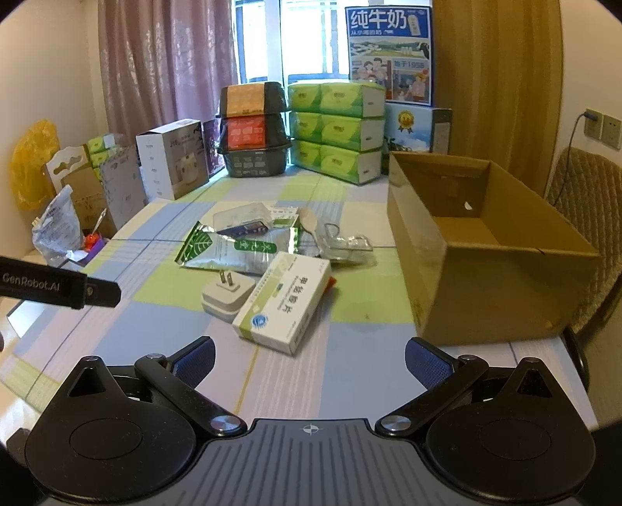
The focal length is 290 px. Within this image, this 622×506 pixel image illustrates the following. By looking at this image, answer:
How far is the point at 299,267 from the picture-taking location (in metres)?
0.35

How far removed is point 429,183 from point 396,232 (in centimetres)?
14.9

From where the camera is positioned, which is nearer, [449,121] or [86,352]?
[86,352]

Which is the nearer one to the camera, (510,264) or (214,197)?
(510,264)

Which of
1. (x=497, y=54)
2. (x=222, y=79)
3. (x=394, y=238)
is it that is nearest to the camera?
(x=394, y=238)

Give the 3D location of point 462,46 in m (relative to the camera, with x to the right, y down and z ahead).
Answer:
(0.434, -0.634, 0.563)

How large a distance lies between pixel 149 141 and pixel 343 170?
0.50 m

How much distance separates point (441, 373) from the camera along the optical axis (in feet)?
0.30

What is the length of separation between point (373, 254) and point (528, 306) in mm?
255

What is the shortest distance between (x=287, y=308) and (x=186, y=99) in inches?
66.60

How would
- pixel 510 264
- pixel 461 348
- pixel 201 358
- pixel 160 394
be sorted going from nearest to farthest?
pixel 160 394 → pixel 201 358 → pixel 510 264 → pixel 461 348

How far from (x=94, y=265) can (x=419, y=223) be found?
56.7cm

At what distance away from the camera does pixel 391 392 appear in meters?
0.25

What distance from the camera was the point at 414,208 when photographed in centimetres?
32.1

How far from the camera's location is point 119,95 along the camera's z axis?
140.8 cm

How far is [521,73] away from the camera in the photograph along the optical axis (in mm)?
565

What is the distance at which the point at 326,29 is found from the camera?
143.7 cm

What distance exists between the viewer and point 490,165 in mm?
461

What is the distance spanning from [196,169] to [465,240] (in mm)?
663

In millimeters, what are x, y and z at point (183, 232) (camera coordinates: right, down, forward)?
(-251, -72, 537)

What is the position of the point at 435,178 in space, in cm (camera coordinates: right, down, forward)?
(23.7, -17.2, 49.9)

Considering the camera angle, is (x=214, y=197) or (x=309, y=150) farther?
(x=309, y=150)

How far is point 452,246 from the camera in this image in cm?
22.1
